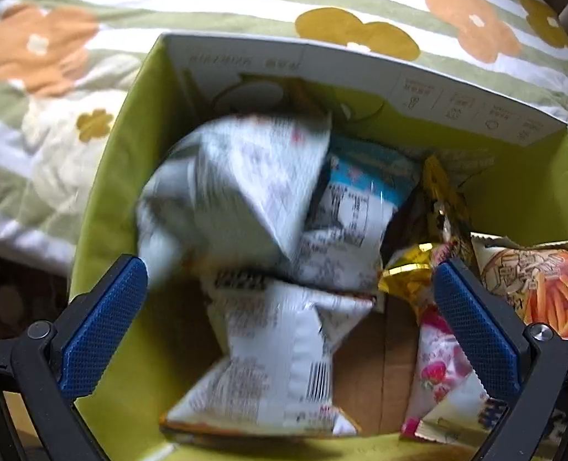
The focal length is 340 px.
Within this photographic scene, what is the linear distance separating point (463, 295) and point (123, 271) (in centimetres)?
10.1

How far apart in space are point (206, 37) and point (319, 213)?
4.83 inches

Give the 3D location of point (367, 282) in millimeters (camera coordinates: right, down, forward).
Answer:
(53, 34, 213)

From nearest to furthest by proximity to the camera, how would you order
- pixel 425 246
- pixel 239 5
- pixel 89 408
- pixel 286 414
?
pixel 89 408 < pixel 286 414 < pixel 425 246 < pixel 239 5

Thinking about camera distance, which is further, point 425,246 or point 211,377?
point 425,246

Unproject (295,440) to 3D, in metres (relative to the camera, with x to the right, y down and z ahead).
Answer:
(0.007, 0.159, 0.220)

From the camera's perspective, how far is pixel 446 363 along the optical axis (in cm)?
21.1

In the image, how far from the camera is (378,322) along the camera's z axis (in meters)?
0.260

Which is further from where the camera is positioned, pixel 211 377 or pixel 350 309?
pixel 350 309

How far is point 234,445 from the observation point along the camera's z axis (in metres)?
0.203

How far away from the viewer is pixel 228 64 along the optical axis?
7.22 inches

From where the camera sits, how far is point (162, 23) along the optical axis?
521 mm

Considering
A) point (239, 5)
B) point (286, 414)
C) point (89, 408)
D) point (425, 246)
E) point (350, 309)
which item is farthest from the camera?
point (239, 5)

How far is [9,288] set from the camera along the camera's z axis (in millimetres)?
747

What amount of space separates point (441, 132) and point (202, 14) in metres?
0.536

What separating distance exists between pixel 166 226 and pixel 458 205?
0.221 metres

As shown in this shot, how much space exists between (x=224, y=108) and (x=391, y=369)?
0.236 metres

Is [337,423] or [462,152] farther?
[462,152]

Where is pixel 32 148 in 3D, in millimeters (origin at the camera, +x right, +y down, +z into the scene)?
(-398, -108, 421)

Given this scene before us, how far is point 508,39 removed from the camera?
0.658m

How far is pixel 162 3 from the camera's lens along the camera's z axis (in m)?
0.534

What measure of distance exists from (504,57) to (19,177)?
1.057m

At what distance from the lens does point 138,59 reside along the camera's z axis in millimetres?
491
